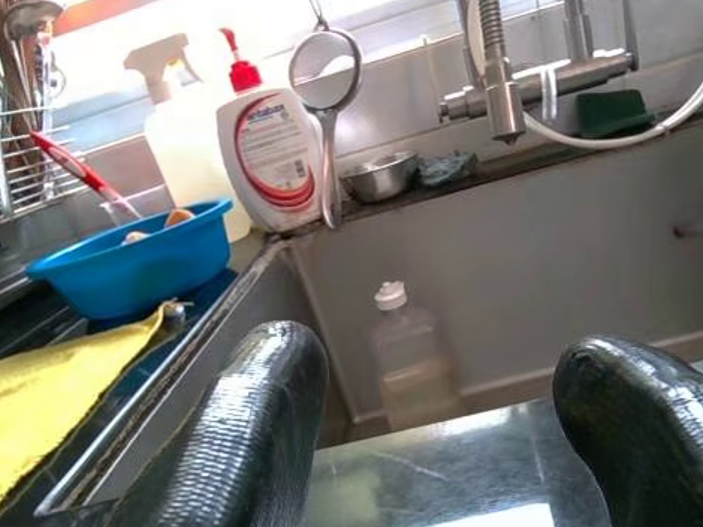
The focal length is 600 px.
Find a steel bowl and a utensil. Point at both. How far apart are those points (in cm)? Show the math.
Steel bowl: pixel (385, 177), depth ≈ 59.3 cm
Utensil: pixel (325, 66), depth ≈ 60.4 cm
Gap across the image ≈ 13.0 cm
Depth gap = 60.4 − 59.3 = 1.1 cm
Total distance = √(gap across the image² + depth gap²) = √(13.0² + 1.1²) = 13.0 cm
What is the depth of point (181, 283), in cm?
46.8
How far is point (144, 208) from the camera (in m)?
0.625
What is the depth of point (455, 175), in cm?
59.0
